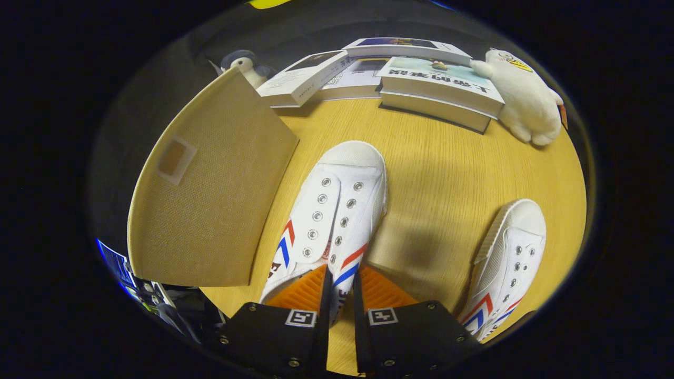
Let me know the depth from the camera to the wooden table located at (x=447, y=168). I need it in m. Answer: 0.164
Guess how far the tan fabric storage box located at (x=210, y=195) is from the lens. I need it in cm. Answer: 12.6
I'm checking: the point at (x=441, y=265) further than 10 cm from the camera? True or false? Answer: True
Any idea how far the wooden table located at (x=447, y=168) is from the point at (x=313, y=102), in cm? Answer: 27.4
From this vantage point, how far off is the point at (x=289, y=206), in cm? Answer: 21.3
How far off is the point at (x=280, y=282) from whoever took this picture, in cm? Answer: 12.4
